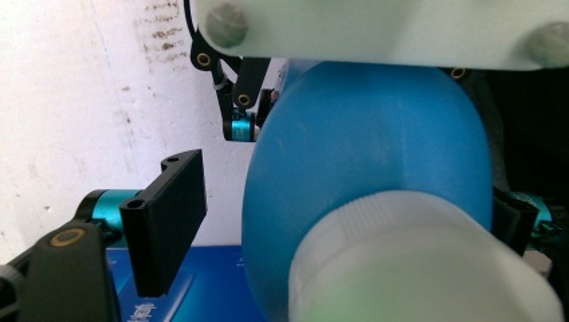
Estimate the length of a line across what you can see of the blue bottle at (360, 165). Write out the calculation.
True span ≈ 6.5 cm
Opposite edges: (243, 218), (476, 114)
Apparent span = sqrt((476 - 243)^2 + (218 - 114)^2) = 255 px
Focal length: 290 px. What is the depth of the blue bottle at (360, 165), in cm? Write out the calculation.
Distance from the camera = focal length * true span / apparent span = 290 * 6.5 / 255 = 7.4 cm
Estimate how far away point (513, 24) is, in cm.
5.2
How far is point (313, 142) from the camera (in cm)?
7.0
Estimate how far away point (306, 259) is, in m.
0.060
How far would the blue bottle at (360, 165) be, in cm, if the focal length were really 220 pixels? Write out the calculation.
Distance from the camera = focal length * true span / apparent span = 220 * 6.5 / 255 = 5.6 cm
